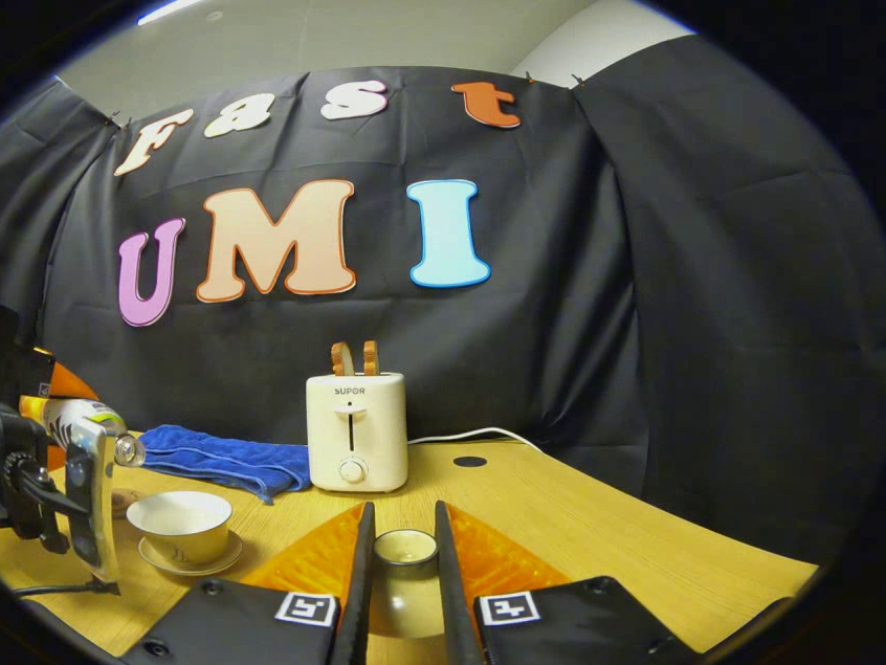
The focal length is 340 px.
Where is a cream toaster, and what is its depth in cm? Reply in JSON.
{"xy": [355, 430], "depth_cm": 42.0}
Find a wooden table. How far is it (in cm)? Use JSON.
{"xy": [596, 530], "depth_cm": 26.3}
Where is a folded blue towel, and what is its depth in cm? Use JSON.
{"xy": [219, 462], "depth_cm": 43.4}
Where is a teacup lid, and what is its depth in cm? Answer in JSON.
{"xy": [405, 572], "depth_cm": 9.7}
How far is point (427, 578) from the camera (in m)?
0.095
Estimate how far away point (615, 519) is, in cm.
27.6
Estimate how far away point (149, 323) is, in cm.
75.0
